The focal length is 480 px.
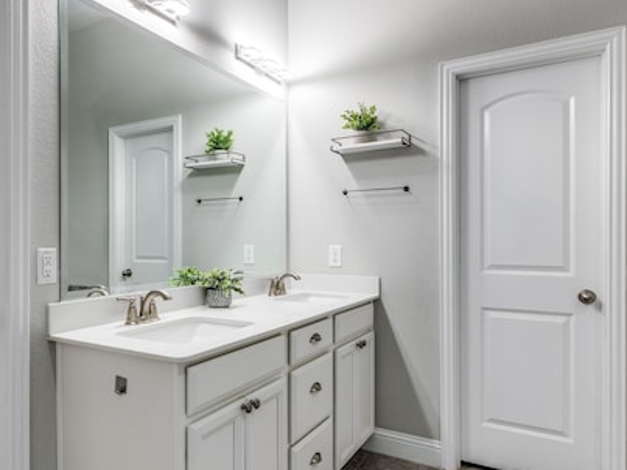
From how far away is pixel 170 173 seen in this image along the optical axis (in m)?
2.09

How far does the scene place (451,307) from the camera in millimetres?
2562

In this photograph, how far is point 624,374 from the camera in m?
2.25

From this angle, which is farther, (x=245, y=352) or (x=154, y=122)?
(x=154, y=122)

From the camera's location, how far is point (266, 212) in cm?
274

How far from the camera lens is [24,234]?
4.42 feet

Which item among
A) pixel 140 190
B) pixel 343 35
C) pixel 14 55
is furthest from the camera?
pixel 343 35

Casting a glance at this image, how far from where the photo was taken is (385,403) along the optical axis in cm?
270

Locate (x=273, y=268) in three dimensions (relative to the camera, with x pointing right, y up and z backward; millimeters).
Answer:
(-249, -197, -2796)

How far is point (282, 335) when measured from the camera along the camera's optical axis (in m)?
1.76

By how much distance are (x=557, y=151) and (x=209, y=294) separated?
5.83 feet

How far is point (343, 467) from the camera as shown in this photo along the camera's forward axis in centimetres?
246

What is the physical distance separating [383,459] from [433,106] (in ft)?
6.21

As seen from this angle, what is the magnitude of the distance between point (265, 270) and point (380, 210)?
2.38 ft

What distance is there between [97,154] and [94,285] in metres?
0.48

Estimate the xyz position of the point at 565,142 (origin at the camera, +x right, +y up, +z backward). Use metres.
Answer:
(1.16, 0.43, -2.44)

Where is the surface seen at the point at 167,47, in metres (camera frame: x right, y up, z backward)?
(-0.64, 0.81, -1.99)

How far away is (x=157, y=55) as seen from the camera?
6.37ft

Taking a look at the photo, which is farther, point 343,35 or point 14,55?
point 343,35

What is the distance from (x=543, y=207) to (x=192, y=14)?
6.23 feet

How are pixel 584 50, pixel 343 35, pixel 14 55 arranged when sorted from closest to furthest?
pixel 14 55, pixel 584 50, pixel 343 35

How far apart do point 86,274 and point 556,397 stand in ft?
7.30
